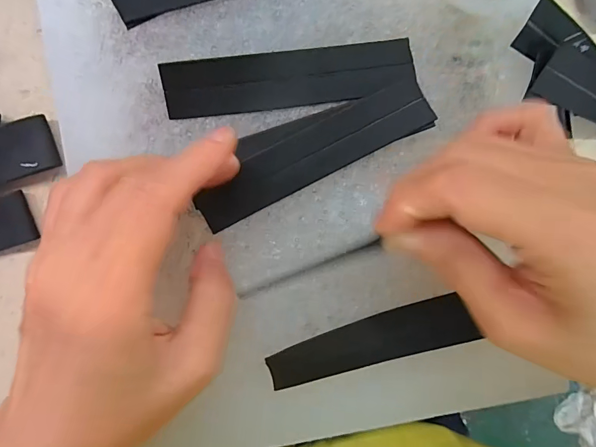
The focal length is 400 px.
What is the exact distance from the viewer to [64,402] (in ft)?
0.458

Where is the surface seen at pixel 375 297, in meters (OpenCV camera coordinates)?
(0.042, 0.039, 0.215)

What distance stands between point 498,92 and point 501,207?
0.121 metres

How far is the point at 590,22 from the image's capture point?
226 millimetres

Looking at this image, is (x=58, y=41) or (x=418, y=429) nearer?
(x=58, y=41)

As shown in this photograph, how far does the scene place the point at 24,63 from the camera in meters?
0.196

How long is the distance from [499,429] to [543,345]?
52.06 inches

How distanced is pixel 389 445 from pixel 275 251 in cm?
15.9

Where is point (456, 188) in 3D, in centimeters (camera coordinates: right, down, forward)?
(4.8, -1.1, 12.2)

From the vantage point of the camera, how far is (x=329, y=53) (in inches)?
7.71

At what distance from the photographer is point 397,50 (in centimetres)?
20.0

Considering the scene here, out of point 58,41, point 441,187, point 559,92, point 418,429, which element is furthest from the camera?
point 418,429

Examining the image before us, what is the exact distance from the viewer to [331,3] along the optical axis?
0.193 m

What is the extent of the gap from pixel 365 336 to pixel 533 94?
15.4cm

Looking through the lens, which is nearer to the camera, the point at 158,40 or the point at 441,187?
the point at 441,187

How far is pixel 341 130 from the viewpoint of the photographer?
0.198 meters

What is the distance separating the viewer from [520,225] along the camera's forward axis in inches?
4.58

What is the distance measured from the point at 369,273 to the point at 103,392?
134 millimetres

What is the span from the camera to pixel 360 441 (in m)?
0.266

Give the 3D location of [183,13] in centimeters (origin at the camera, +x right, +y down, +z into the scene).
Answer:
(-5.4, -10.0, 18.3)

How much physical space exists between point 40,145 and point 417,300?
20.9cm

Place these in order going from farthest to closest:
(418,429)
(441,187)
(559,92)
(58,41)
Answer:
(418,429)
(559,92)
(58,41)
(441,187)

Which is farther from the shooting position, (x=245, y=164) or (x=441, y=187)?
(x=245, y=164)
